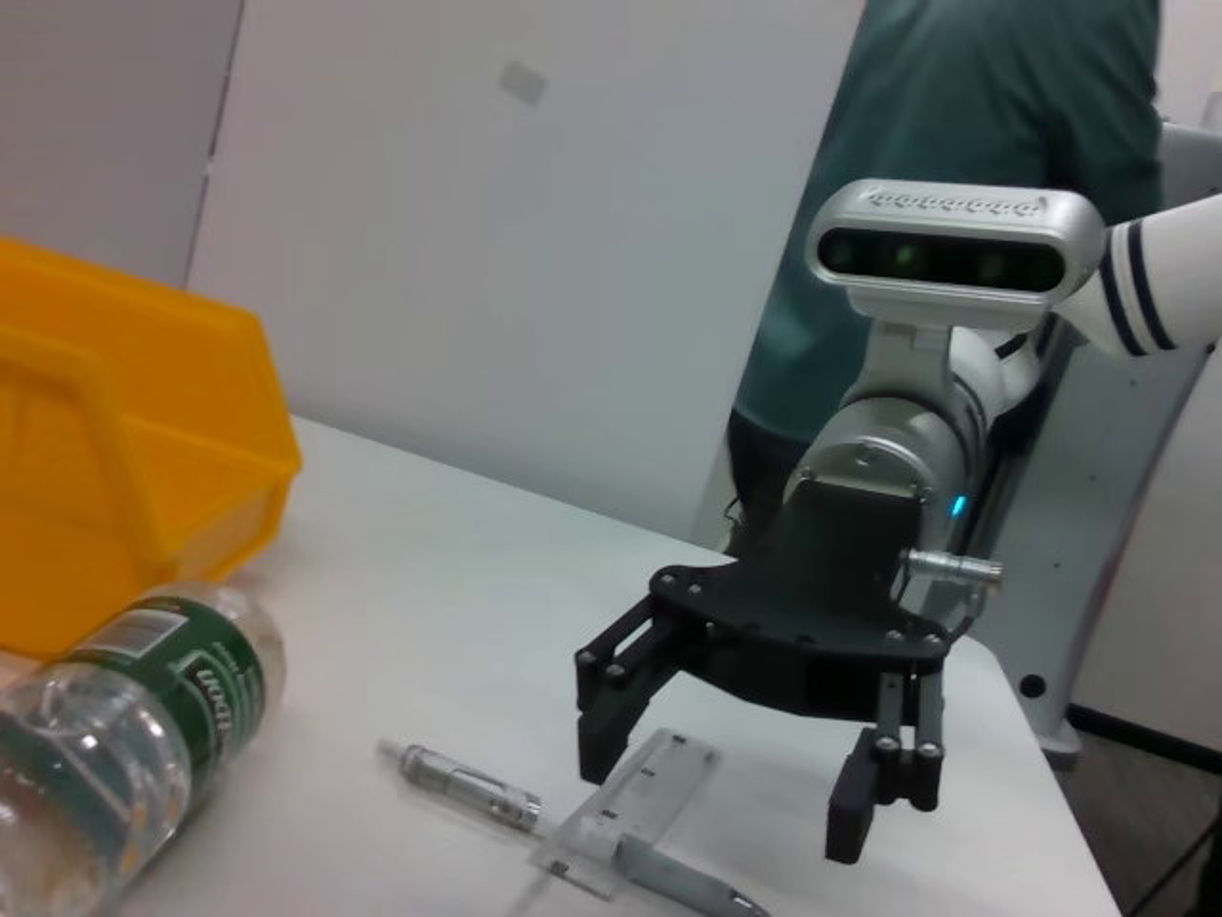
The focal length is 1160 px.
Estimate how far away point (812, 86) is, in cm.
77.6
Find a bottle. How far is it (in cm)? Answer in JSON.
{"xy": [115, 736], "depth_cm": 30.4}
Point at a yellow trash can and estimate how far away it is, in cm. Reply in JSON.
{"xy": [115, 478], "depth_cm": 39.6}
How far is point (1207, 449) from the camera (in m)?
2.528
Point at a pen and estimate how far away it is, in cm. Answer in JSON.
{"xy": [459, 780], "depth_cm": 41.4}
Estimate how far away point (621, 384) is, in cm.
83.2
